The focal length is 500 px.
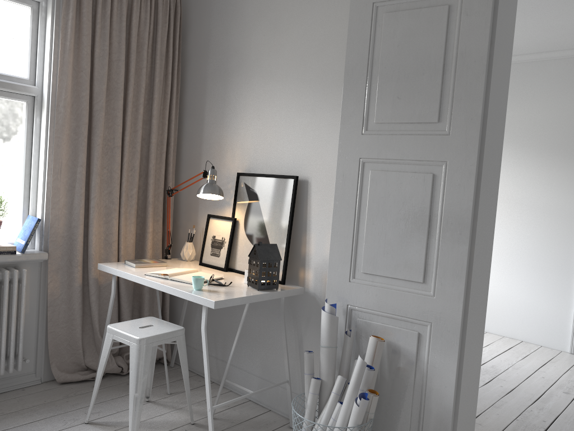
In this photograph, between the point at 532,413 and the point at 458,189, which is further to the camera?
the point at 532,413

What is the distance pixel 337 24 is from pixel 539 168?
122 inches

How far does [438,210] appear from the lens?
86.9 inches

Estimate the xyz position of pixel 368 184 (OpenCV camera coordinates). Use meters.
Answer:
(0.39, -0.14, 2.39)

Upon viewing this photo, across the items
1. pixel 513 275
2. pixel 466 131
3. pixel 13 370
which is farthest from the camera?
pixel 513 275

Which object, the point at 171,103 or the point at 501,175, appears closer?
the point at 171,103

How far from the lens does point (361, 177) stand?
2401 millimetres

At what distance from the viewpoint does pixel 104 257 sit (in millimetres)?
3196

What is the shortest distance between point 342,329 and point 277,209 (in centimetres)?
80

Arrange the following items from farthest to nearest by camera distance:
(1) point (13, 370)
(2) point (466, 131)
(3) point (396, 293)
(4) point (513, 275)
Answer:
(4) point (513, 275)
(1) point (13, 370)
(3) point (396, 293)
(2) point (466, 131)

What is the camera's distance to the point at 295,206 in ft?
9.37

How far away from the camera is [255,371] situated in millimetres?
3053

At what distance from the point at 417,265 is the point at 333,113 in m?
0.95

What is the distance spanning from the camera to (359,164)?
2.40 meters

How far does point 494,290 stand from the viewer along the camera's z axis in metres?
5.06

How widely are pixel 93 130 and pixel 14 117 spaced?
1.46ft

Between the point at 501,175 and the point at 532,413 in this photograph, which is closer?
the point at 532,413

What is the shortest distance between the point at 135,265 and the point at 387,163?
1.60 m

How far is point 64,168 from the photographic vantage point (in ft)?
9.81

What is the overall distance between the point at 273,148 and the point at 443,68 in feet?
3.69

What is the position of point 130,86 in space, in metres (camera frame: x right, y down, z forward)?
(-1.01, -0.83, 3.23)

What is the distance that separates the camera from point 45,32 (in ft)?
9.82

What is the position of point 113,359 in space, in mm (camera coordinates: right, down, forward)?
(-1120, 939, 3208)
